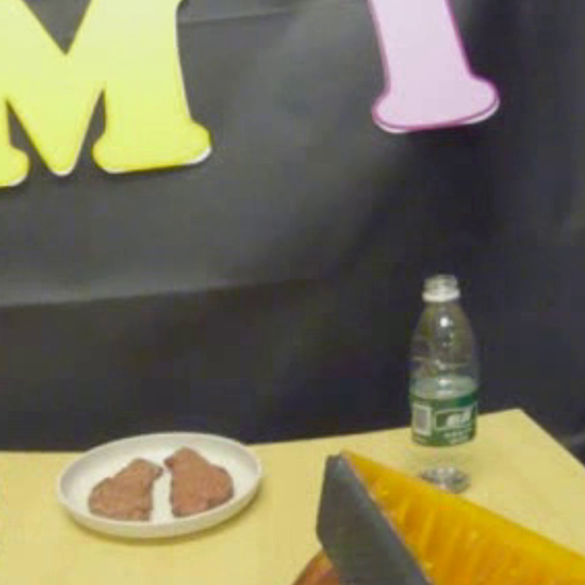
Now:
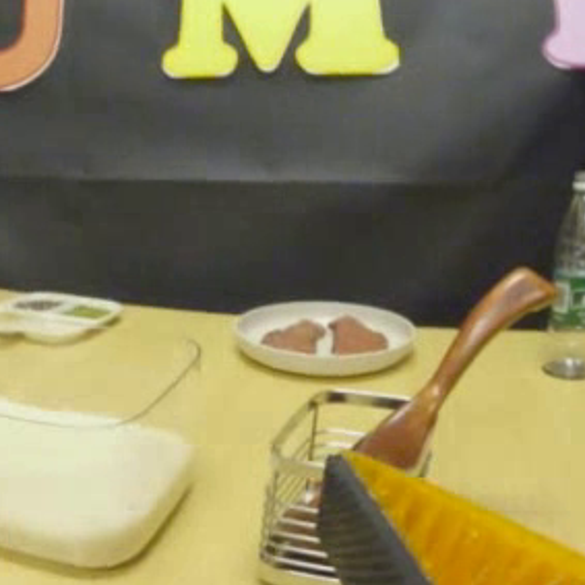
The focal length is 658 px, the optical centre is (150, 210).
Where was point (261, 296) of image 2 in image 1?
[87, 429]
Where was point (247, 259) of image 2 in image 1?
[67, 386]
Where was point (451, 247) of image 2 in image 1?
[292, 348]
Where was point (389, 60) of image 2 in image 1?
[199, 147]
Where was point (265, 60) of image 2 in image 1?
[59, 162]
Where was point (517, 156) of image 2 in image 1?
[355, 239]
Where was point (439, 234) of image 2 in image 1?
[276, 336]
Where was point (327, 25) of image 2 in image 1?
[126, 113]
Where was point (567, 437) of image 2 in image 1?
out of view
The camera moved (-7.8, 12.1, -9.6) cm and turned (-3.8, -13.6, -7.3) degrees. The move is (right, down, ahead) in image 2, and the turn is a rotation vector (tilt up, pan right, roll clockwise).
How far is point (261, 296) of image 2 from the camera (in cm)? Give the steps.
Same point in image 1: (87, 429)
Lens distortion: too large to triangulate
Depth ≈ 96.8 cm
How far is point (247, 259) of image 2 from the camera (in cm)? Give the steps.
Same point in image 1: (67, 386)
Lens distortion: too large to triangulate
Depth ≈ 97.6 cm
